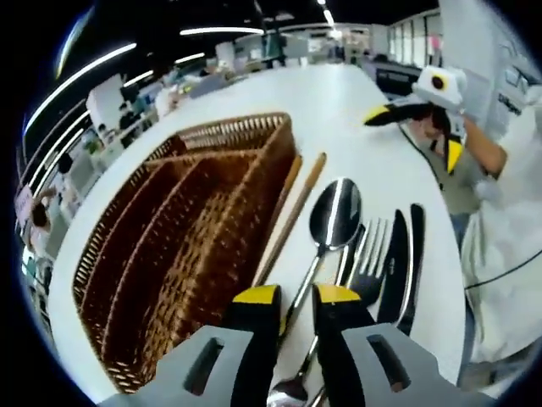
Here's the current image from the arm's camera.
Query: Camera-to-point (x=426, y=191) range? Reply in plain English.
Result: Depth: 15.5cm.
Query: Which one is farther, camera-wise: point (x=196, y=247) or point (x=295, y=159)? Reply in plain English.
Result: Point (x=295, y=159) is further away.
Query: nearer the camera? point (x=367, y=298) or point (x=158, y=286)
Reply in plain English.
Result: point (x=367, y=298)
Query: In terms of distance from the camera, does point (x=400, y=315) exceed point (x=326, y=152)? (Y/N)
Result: N
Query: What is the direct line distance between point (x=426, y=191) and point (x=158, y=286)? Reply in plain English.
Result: 29.5cm
